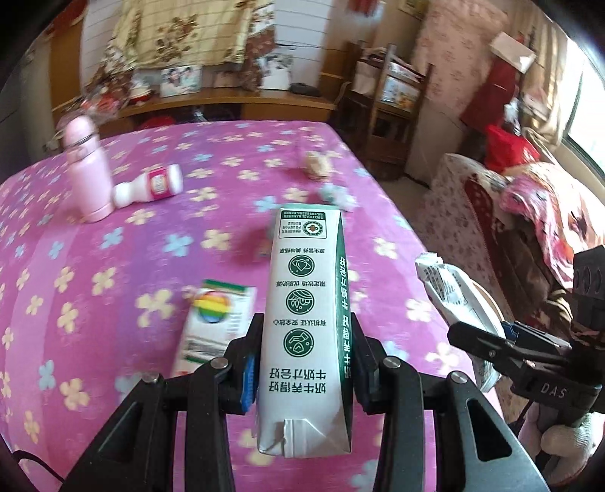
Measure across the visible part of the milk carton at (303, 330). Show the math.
Real size ≈ 3.6 cm
Opposite edges: (262, 330), (351, 331)
Size in the image = sqrt((351 - 262)^2 + (331 - 330)^2) = 89 px
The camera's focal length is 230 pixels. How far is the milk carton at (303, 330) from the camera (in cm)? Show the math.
Depth = focal length * real size / size in the image = 230 * 3.6 / 89 = 9.3 cm
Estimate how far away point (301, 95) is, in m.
1.243
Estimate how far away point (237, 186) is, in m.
0.362
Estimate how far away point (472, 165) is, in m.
0.668
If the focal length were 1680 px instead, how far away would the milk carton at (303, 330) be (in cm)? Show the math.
Depth = focal length * real size / size in the image = 1680 * 3.6 / 89 = 68.0 cm
